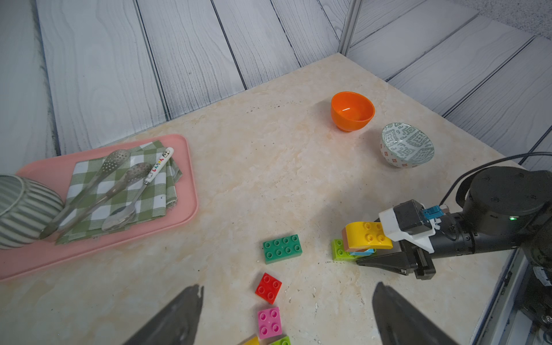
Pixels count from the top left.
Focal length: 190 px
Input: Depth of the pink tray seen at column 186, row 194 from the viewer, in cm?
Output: 37.1 centimetres
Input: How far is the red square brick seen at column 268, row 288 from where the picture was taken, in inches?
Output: 11.6 inches
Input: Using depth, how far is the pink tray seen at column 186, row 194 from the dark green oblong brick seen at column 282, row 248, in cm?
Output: 20.7 centimetres
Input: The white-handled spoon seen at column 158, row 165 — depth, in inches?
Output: 14.7 inches
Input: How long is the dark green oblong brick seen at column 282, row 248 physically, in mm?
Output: 62 millimetres
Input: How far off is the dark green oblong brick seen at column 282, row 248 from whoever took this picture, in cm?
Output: 32.5 centimetres
